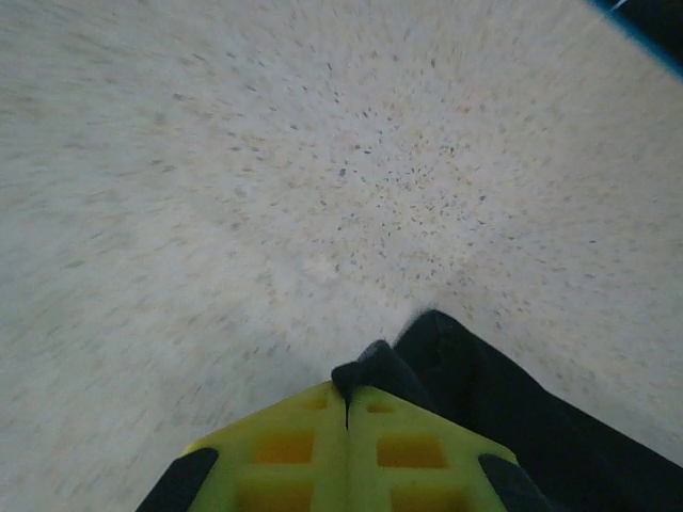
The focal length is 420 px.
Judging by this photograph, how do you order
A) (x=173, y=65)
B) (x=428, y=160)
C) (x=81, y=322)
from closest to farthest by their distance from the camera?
1. (x=81, y=322)
2. (x=173, y=65)
3. (x=428, y=160)

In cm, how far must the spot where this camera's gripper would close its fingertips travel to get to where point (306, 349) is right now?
13.2

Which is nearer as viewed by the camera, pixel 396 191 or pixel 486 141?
pixel 396 191

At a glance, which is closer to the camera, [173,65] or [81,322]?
[81,322]

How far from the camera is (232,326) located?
0.21m

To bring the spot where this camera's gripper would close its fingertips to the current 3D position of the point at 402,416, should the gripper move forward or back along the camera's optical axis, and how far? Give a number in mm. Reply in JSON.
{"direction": "back", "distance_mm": 19}

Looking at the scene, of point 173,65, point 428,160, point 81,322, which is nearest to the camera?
point 81,322

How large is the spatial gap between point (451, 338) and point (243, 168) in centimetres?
15.6

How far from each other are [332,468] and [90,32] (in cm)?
25.3

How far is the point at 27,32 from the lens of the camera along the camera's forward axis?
0.21 m

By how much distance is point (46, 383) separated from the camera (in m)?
0.19

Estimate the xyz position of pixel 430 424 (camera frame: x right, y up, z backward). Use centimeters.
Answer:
(1.5, -2.9, -7.1)

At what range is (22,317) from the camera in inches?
7.40

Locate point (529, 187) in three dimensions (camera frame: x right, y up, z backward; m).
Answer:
(0.129, 0.047, -0.282)

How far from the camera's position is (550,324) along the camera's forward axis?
269mm

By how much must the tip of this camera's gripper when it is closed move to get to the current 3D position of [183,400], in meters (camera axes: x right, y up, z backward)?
(-0.078, -0.036, -0.108)

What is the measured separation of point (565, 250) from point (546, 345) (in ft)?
0.22

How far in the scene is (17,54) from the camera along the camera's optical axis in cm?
20.5

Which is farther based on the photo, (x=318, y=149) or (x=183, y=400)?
(x=318, y=149)

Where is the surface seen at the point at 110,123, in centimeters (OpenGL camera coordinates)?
(-11.9, 6.8, -21.2)

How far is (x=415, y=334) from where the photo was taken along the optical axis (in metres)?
0.24

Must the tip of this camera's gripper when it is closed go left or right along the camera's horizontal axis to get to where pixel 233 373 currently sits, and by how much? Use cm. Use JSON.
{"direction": "left", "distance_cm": 5.6}

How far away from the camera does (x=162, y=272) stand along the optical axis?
0.682ft

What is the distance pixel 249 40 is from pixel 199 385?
0.639 ft

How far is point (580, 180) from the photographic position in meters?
0.30

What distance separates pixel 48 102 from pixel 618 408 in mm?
382

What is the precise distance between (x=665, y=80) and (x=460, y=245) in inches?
9.97
